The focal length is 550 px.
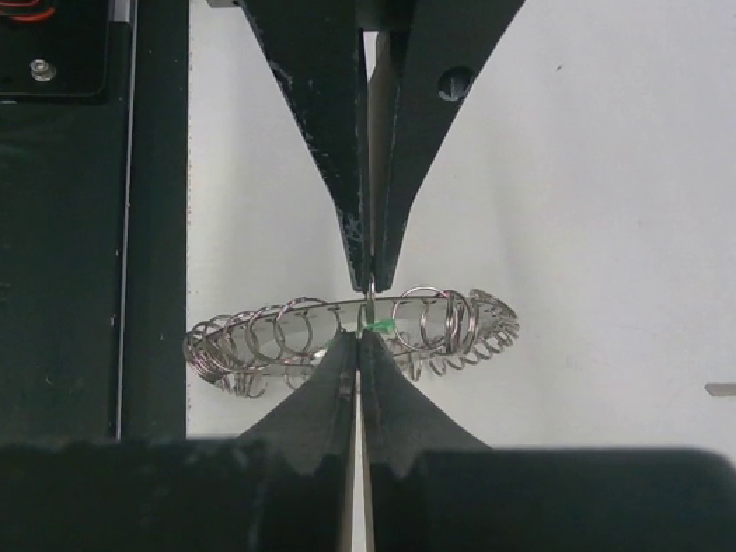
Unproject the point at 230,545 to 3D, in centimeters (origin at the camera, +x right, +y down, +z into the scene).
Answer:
(-0.8, 1.5, 3.0)

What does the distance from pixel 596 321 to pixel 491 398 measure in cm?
9.0

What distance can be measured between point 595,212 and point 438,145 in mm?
285

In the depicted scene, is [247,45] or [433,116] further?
[247,45]

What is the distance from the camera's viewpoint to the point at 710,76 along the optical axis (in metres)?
0.44

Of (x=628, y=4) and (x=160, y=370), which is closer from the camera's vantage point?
(x=160, y=370)

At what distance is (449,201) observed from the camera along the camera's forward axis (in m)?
0.36

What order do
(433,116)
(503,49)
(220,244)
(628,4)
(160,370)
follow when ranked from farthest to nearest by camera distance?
(628,4)
(503,49)
(220,244)
(160,370)
(433,116)

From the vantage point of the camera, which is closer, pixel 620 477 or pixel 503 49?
pixel 620 477

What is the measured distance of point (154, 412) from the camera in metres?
0.29

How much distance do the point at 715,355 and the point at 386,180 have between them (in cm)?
32.2

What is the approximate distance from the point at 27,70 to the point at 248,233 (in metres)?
0.17

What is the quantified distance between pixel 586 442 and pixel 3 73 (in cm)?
41.3

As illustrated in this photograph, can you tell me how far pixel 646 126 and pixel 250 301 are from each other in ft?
1.05

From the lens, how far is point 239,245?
325 mm

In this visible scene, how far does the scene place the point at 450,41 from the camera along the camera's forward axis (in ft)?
0.34

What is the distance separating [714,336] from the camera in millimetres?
360

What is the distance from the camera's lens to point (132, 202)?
0.33 m

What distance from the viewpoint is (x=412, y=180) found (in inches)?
5.43

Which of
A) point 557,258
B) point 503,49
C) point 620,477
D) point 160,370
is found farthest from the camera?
point 503,49

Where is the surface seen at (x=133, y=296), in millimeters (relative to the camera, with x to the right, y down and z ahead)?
(-132, 12, 306)

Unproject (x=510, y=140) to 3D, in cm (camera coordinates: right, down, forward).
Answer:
(10.0, -9.5, 38.5)

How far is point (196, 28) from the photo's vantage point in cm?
37.2
